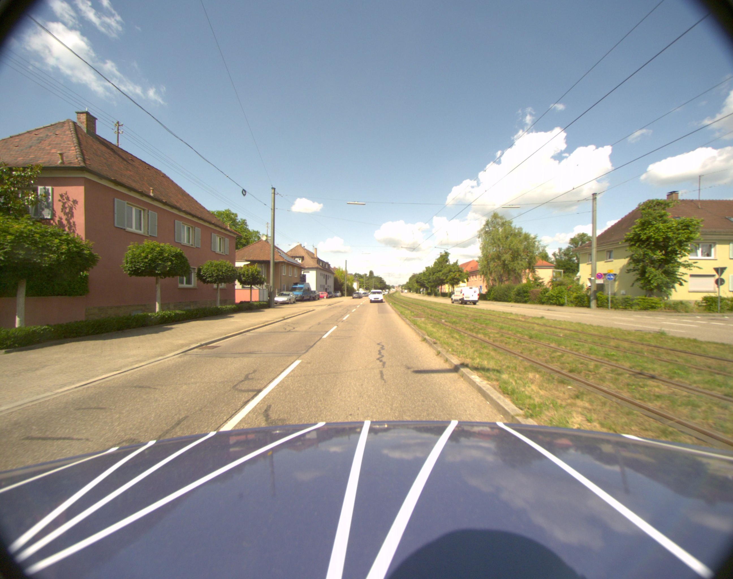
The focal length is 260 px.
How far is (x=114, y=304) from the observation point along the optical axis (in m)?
12.6

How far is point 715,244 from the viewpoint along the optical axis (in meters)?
22.1

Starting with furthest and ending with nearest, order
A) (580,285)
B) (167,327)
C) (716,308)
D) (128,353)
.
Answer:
(580,285) > (716,308) > (167,327) > (128,353)

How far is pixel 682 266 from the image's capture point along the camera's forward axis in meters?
22.2

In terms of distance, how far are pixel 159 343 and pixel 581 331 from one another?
1487 cm

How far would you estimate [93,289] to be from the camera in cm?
1162

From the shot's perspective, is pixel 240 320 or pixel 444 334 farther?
pixel 240 320

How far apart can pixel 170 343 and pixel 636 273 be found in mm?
35747

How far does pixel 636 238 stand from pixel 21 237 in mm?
35193

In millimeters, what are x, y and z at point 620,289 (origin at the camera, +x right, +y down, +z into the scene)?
(25435, -291, 25927)

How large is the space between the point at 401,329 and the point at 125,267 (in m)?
14.3

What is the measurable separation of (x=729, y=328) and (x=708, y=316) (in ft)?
21.6

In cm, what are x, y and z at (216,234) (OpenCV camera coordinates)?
(-1221, -463, 2075)

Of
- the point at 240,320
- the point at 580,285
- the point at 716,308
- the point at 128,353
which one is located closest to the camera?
the point at 128,353

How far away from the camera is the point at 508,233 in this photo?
139 ft

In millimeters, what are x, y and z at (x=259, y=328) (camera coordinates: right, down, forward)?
(-4989, 1652, 11793)

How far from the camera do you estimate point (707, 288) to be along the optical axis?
22.2 metres

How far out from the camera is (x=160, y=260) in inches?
451

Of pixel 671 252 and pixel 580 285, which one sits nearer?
pixel 671 252

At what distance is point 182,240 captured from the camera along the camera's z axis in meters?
17.5

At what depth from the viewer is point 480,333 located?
9.40 m

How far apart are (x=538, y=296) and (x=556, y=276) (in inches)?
171

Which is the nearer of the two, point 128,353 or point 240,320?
point 128,353
